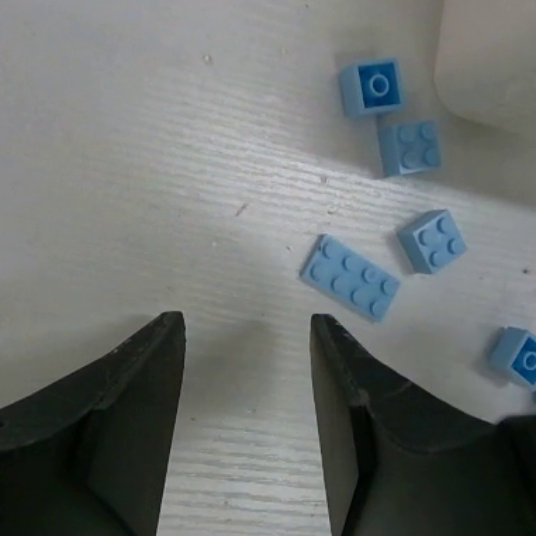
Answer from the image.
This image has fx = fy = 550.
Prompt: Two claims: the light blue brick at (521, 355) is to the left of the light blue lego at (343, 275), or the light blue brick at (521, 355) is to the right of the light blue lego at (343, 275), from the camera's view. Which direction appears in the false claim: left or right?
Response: left

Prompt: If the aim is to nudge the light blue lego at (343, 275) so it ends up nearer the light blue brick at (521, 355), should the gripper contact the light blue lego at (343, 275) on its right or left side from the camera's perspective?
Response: left

